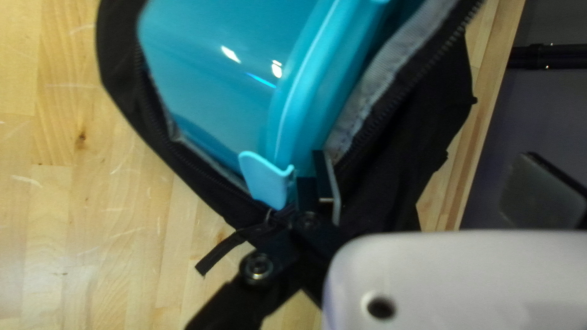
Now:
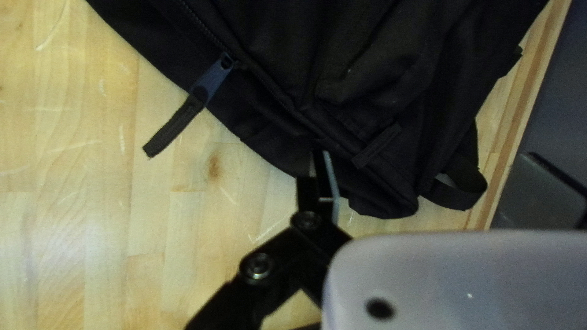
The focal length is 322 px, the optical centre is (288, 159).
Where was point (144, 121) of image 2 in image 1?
[174, 212]
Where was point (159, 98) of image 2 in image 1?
[185, 198]
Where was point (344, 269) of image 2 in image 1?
on the gripper
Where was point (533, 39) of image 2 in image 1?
[467, 128]
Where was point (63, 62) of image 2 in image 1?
[126, 179]
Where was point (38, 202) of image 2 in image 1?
[99, 271]
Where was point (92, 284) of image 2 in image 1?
out of view
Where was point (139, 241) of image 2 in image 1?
[164, 297]
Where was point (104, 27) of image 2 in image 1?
[154, 155]
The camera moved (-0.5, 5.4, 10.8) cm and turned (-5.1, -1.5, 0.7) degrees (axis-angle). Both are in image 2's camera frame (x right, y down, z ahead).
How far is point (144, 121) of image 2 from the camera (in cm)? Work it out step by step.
Same point in image 1: (174, 212)
Lens distortion: small
Without the rotation = (174, 212) rotated by (5.1, 1.5, -0.7) degrees = (185, 184)
Parallax in y = 184 - 121 = 63 px
Pixels from centre = 184 - 159 = 25 px
Depth = (focal length × move down - pixels from centre × move ahead) / parallax = (322 × 5.4 - 25 × 10.8) / 63 = (1738.8 - 270) / 63 = 1468.8 / 63 = 23.3 cm
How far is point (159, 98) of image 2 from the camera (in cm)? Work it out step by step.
Same point in image 1: (185, 198)
Lens distortion: small
Without the rotation = (185, 198) rotated by (5.1, 1.5, -0.7) degrees = (195, 170)
Parallax in y = 170 - 98 = 72 px
Pixels from centre = 170 - 159 = 11 px
Depth = (focal length × move down - pixels from centre × move ahead) / parallax = (322 × 5.4 - 11 × 10.8) / 72 = (1738.8 - 118.8) / 72 = 1620 / 72 = 22.5 cm
